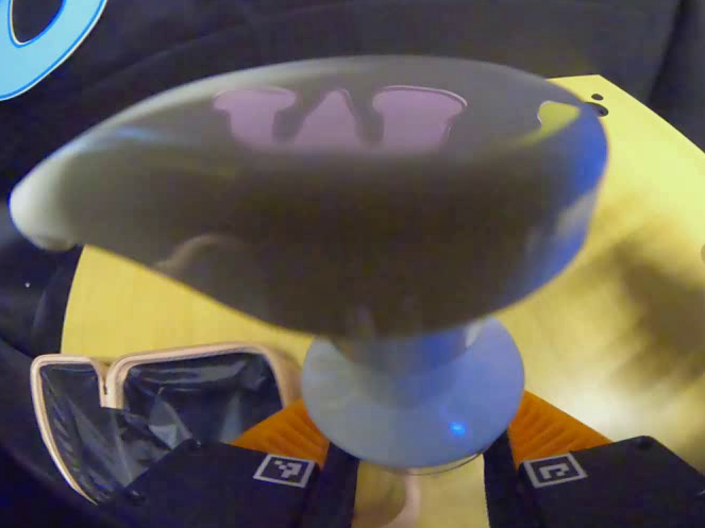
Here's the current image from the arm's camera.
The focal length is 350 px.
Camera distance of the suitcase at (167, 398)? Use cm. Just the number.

32.3

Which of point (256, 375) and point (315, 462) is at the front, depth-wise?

point (315, 462)

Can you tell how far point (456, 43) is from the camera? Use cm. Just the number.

41.2

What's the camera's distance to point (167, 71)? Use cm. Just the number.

36.5

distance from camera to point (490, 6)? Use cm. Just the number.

34.0

